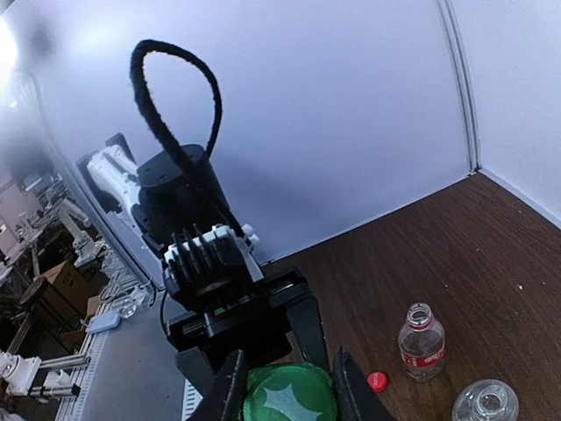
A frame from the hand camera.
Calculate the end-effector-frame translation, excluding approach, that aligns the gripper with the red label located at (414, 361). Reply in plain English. Move the gripper 0.162 m right and 0.218 m down.
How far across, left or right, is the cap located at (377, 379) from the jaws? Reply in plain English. That's 0.136 m right.
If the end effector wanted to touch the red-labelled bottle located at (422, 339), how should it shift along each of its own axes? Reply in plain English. In the end effector's own frame, reaching the red-labelled bottle located at (422, 339) takes a move of 0.161 m right, 0.177 m down and 0.154 m forward.
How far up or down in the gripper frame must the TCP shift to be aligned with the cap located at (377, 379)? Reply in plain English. 0.299 m down.
